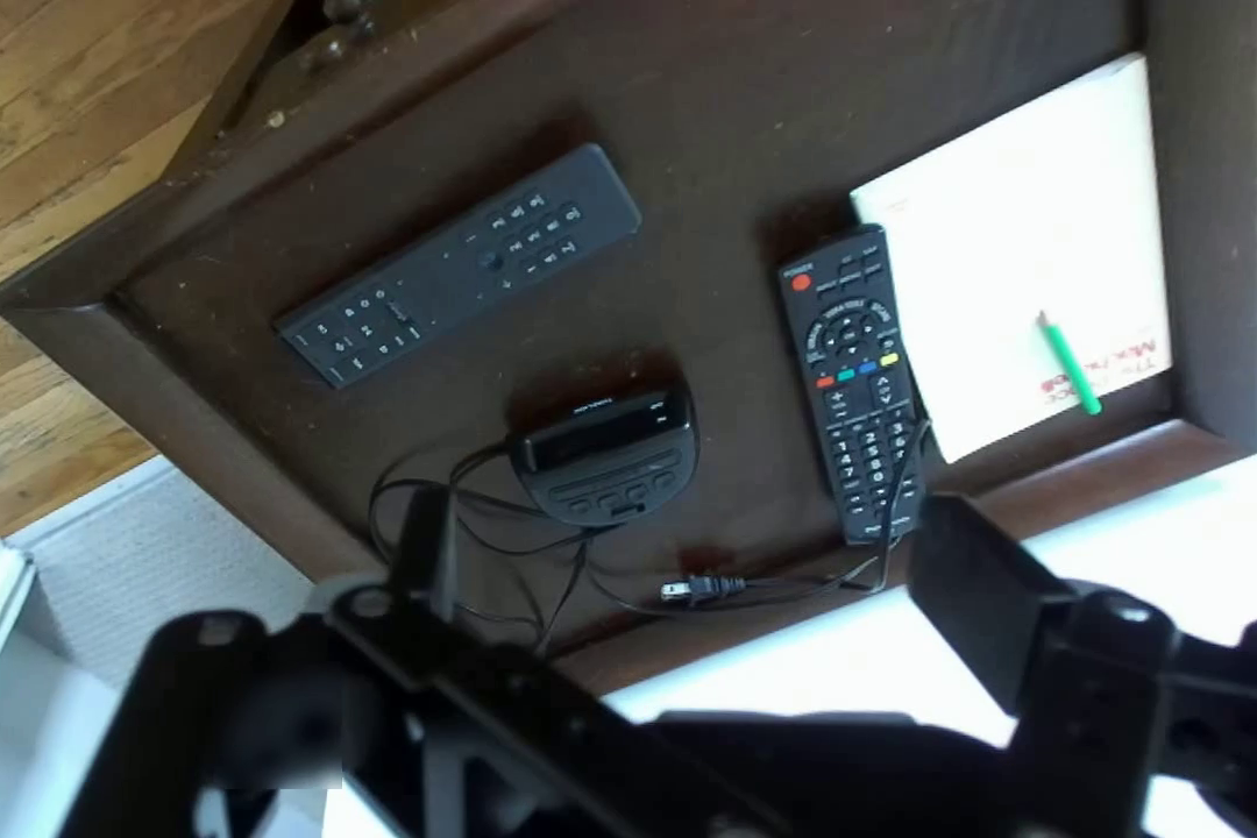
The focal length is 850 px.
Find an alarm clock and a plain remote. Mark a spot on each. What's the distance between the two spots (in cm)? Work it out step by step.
Alarm clock: pixel (612, 466), depth ≈ 43.1 cm
Plain remote: pixel (457, 267), depth ≈ 37.7 cm
Gap in the image plane ≈ 11.7 cm
Depth gap = 43.1 − 37.7 = 5.4 cm
Distance = √(gap in the image plane² + depth gap²) = √(11.7² + 5.4²) = 12.9 cm
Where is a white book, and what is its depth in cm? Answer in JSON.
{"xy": [1025, 249], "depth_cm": 41.0}
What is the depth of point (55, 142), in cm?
101.7
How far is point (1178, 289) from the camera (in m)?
0.42
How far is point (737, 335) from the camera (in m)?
0.44
